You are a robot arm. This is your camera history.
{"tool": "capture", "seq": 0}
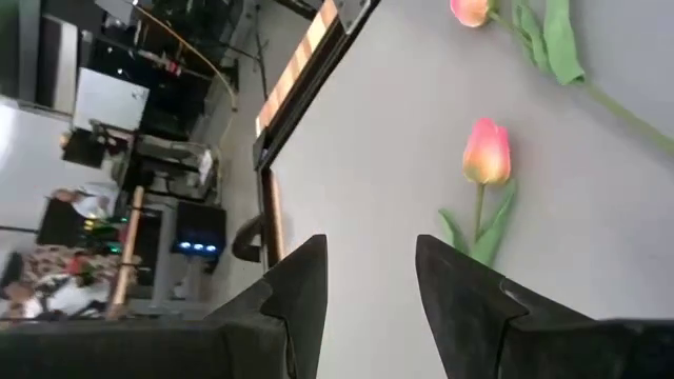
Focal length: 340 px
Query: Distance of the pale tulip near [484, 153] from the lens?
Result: 22.7 cm
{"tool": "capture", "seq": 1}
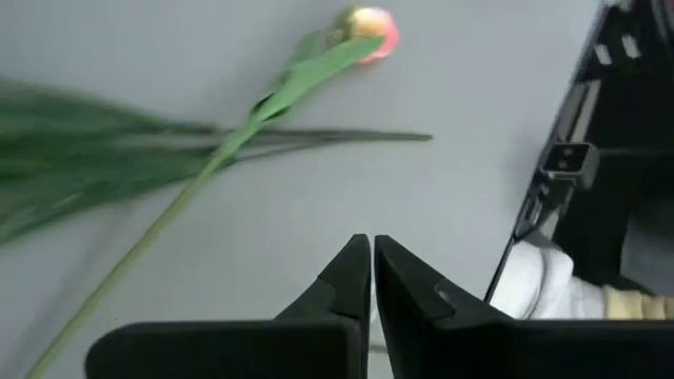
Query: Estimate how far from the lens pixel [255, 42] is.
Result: 20.3 cm
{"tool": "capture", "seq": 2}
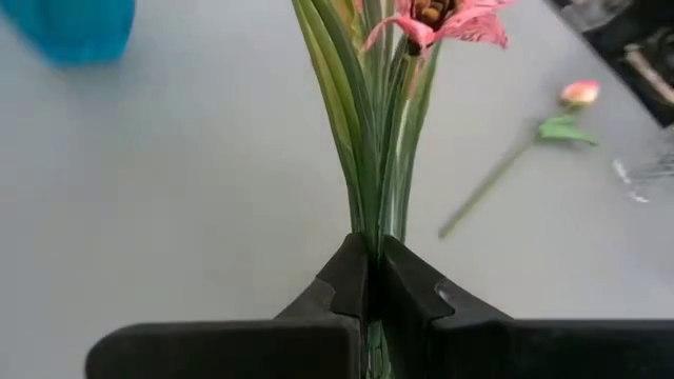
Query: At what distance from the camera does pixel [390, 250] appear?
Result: 9.2 cm
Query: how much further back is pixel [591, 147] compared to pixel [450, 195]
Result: 12.0 cm
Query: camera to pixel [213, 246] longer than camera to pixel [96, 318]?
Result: yep
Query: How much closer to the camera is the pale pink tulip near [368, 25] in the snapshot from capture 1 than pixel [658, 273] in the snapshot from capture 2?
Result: 13.6 cm
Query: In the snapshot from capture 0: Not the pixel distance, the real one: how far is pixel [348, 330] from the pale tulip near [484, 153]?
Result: 22.4 cm
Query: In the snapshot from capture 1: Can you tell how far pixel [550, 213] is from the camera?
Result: 35.7 cm
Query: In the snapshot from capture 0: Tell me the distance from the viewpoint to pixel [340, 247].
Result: 38.6 cm
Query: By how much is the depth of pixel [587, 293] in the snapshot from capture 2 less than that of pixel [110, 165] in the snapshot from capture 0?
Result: 336.6 cm
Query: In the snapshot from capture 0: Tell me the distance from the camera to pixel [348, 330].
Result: 34.8 cm
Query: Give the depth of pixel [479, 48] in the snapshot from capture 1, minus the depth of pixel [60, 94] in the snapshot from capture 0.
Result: -373.1 cm
